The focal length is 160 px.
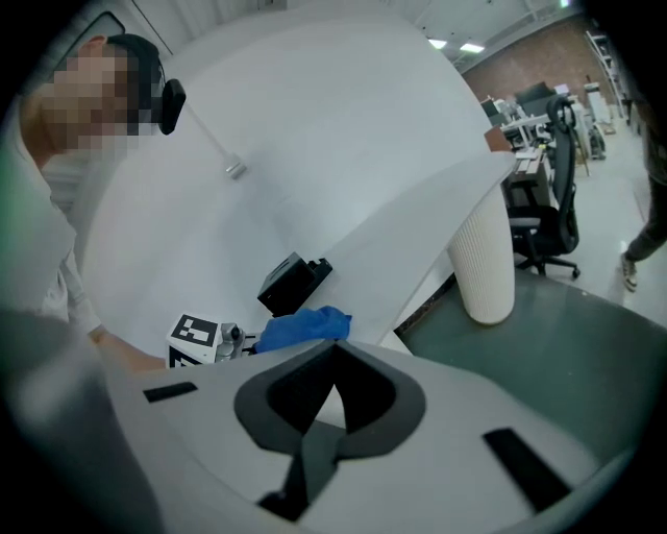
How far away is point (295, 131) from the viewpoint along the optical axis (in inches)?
22.57

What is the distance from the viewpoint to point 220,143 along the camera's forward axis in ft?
1.683

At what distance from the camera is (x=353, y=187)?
2.246 ft

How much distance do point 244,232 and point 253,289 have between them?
0.271 metres

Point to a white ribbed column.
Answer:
(485, 260)

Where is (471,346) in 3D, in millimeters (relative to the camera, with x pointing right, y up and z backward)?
(632, -382, -548)

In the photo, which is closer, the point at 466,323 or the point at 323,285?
the point at 323,285

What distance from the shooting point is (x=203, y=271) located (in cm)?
63.1

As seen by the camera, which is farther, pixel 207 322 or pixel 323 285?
pixel 323 285

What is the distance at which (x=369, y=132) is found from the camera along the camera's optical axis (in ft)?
2.075

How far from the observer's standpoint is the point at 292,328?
0.217 meters

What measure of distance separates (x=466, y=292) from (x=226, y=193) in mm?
1136

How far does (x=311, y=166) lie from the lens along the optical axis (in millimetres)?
627

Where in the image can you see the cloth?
(303, 326)

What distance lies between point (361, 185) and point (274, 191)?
1.285ft

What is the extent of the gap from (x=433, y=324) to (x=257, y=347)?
0.900 meters

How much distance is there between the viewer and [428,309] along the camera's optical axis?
855mm

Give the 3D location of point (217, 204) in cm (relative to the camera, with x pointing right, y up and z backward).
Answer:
(-52.2, 26.4, -58.1)

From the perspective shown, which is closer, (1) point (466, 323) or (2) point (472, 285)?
(2) point (472, 285)
